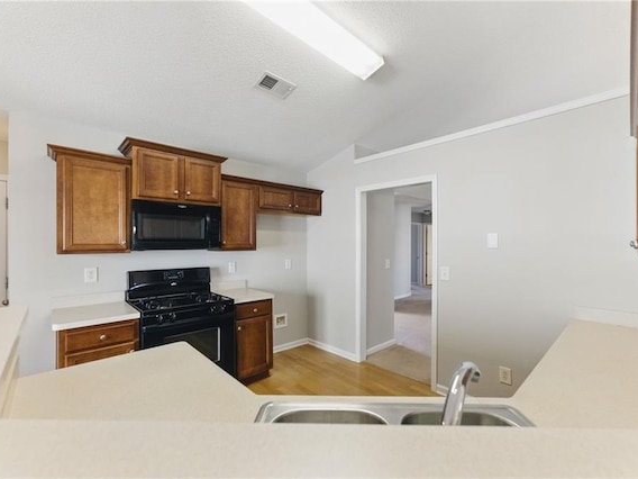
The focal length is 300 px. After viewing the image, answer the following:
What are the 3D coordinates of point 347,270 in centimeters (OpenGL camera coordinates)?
(36, -38, -366)

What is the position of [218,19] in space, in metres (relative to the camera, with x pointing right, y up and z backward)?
(-0.60, 1.32, -1.81)

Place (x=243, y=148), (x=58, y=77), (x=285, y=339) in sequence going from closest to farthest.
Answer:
(x=58, y=77), (x=243, y=148), (x=285, y=339)

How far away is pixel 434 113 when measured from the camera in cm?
300

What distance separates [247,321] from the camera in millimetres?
3002

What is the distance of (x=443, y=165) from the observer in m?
2.78

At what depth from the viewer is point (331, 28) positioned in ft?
6.07

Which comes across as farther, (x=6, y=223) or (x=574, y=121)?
(x=6, y=223)

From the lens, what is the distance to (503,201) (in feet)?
7.94

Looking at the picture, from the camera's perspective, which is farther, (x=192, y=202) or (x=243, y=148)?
(x=243, y=148)

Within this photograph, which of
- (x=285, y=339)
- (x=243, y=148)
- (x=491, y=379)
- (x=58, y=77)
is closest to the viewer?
(x=58, y=77)

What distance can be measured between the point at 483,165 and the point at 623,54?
107 centimetres

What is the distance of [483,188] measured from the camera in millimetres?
2527

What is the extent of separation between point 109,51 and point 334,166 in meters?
2.46

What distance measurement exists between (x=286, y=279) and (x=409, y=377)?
188 cm

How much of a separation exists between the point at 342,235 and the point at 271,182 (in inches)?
42.2

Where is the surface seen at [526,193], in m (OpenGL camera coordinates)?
(1.64, 0.36, -2.30)

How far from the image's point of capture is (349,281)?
11.9 ft

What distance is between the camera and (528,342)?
229cm

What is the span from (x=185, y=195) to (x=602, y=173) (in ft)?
10.6

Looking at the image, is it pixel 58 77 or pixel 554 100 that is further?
pixel 554 100

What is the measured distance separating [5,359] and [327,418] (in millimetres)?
924

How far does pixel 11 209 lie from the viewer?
2330mm
